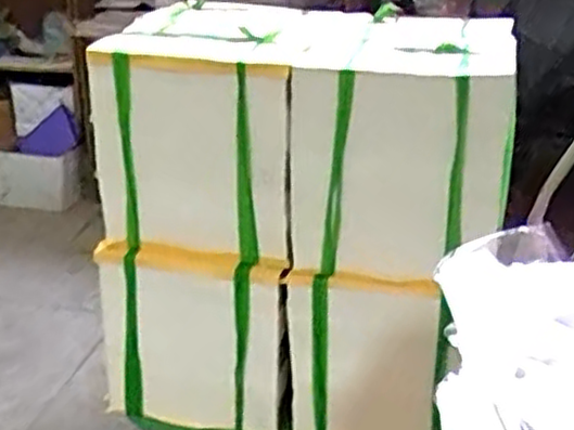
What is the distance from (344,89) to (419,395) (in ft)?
1.933

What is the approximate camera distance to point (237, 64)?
1.369 meters

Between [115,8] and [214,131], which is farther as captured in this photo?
[115,8]

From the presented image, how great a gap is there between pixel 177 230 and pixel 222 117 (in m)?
0.236

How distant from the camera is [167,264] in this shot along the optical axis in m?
1.528

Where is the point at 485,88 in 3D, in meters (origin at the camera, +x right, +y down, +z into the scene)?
(0.322, -0.206, 1.293)

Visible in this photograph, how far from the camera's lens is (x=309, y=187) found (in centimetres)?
143.3

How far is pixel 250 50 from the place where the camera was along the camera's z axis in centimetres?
139.2

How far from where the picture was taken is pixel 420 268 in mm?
1445

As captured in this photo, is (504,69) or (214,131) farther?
(214,131)

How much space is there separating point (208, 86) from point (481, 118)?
0.497 metres

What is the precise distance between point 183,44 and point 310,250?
0.429m

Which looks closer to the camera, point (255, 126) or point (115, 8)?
point (255, 126)

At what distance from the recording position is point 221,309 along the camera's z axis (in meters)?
1.509

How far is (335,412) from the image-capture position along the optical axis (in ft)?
5.067

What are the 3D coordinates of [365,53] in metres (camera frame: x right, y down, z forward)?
(0.147, -0.303, 1.501)

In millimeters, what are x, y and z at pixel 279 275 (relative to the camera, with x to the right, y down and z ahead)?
(-14, 113, 1485)

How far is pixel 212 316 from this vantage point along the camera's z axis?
1.510m

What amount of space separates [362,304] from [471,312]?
969mm

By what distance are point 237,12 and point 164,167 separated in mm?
401

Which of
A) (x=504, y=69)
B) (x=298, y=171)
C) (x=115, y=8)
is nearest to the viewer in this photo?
(x=504, y=69)

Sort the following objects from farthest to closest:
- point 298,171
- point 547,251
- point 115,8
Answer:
point 115,8 → point 298,171 → point 547,251

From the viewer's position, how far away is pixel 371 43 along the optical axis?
151.4 centimetres
